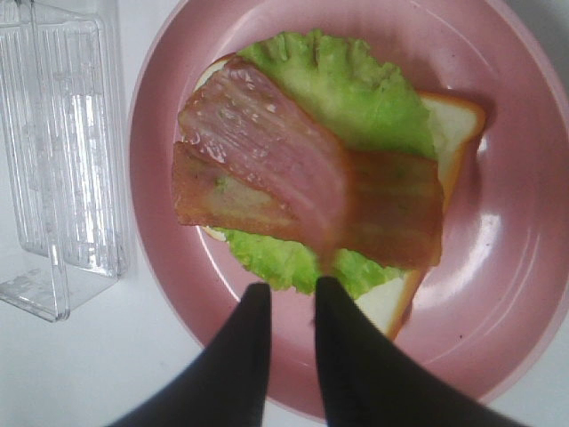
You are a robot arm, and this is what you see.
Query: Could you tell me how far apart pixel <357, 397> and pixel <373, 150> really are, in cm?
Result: 11.3 centimeters.
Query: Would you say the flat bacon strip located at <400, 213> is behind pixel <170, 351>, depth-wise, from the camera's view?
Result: No.
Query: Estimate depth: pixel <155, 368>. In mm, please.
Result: 313 millimeters.
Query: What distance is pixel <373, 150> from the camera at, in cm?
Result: 16.8 centimeters.
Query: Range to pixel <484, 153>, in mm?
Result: 174 millimeters.
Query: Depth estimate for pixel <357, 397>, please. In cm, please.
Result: 6.8 centimeters.
